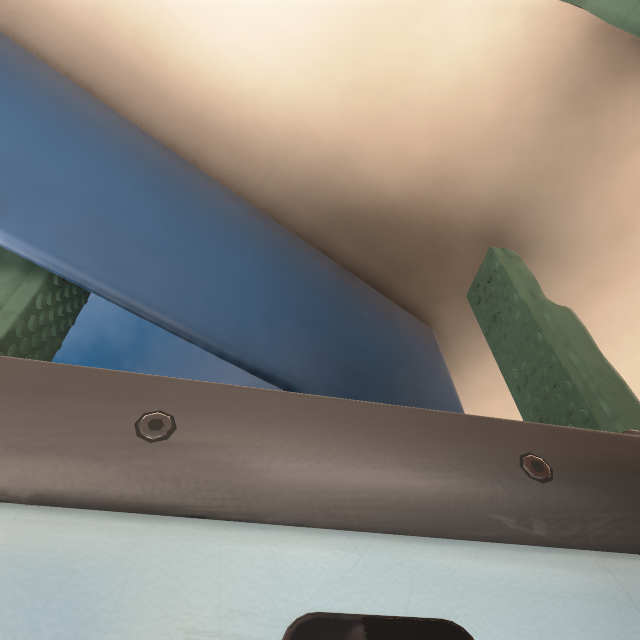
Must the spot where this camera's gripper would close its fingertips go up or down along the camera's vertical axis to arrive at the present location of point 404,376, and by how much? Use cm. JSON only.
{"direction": "down", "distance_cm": 4.2}

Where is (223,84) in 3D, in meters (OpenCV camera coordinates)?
(-0.029, -0.071, 0.147)

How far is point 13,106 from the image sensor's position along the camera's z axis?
114 mm

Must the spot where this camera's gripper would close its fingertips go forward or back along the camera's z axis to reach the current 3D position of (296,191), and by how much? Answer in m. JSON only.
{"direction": "forward", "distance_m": 0.019}

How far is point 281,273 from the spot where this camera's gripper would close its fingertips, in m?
0.013

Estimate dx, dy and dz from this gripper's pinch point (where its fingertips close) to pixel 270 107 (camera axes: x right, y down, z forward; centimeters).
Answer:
(-1.2, -4.2, 0.1)

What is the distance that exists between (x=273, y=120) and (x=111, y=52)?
4.9cm

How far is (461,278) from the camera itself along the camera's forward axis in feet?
0.642

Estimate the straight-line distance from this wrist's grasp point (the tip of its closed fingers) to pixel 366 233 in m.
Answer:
0.037

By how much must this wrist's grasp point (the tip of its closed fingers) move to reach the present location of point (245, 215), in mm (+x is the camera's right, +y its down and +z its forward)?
(-21, -10, 7)

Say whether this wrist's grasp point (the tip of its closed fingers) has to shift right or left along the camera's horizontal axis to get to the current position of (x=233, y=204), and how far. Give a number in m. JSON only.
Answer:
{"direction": "left", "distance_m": 0.025}

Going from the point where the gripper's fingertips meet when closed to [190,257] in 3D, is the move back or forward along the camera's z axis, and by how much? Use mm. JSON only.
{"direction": "back", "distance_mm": 30}

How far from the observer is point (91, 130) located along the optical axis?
130 mm

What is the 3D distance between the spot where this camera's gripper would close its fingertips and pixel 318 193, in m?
0.028

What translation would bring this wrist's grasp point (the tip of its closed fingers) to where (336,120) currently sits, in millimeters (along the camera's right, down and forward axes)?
(8, -40, 5)

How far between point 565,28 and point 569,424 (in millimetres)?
115

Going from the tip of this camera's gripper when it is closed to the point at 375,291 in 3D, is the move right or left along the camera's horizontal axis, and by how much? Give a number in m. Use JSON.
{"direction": "right", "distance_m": 0.025}

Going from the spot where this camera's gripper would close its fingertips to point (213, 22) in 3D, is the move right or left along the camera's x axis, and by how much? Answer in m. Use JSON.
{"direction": "left", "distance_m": 0.027}

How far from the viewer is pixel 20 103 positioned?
0.382 ft

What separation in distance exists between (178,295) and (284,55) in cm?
8.3
